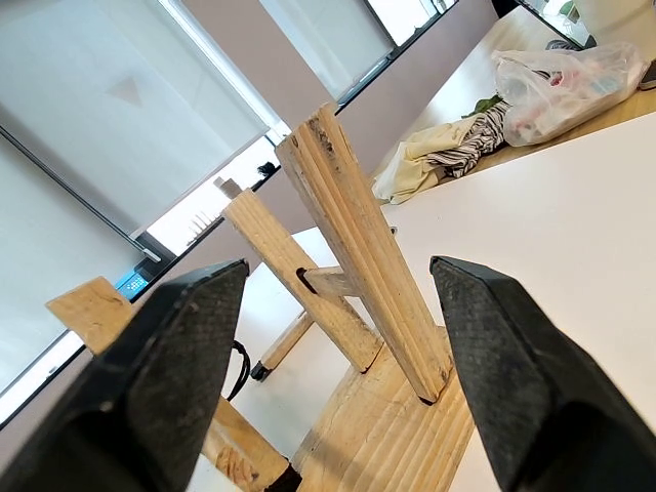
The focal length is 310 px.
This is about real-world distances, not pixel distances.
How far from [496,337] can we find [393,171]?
0.611 m

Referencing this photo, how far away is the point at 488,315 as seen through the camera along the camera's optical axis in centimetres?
6.8

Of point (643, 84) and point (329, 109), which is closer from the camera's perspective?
point (329, 109)

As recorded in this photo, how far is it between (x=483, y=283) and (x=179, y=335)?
0.221 feet

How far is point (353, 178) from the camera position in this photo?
16.8cm

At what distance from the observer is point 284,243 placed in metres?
0.306

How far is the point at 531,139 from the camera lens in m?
0.469

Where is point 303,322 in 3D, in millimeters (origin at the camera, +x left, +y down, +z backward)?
(49, 111, -531)

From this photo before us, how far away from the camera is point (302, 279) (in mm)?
299

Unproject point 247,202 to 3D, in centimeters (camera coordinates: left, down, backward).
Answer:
(8.2, -5.3, -30.0)

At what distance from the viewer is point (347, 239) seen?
0.576 ft

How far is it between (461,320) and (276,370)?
0.459 metres

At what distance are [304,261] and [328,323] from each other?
0.215 feet

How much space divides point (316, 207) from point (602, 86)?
1.560 ft

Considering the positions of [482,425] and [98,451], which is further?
[482,425]

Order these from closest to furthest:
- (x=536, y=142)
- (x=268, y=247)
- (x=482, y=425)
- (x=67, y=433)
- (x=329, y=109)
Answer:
(x=67, y=433), (x=482, y=425), (x=329, y=109), (x=268, y=247), (x=536, y=142)

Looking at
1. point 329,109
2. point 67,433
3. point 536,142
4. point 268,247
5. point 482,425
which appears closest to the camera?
point 67,433

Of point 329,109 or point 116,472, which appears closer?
point 116,472

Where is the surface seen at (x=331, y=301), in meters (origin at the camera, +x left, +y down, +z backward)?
(0.001, 0.044, -0.310)

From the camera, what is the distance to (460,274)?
0.272 feet

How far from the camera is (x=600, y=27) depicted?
422 mm

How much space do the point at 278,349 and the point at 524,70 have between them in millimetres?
569

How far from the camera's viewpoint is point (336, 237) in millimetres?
175
